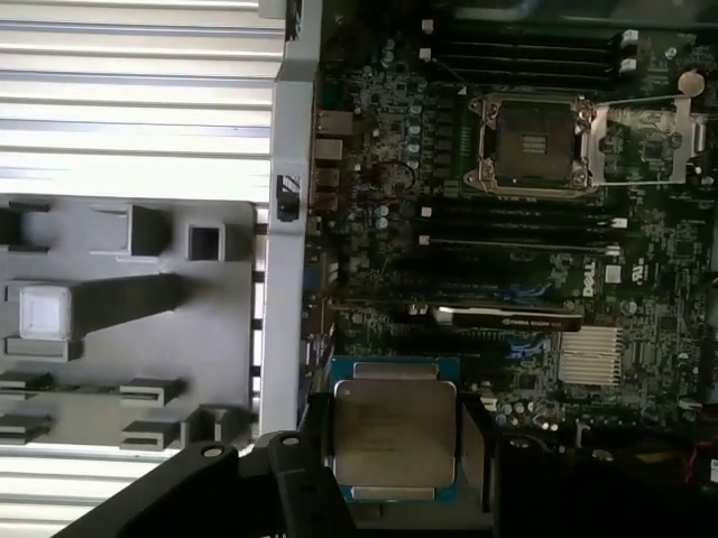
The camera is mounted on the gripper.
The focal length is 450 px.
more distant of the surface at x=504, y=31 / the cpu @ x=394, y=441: The surface at x=504, y=31
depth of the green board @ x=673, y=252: 0.339 metres
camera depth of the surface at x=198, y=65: 0.358 metres
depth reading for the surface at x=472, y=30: 0.332 metres
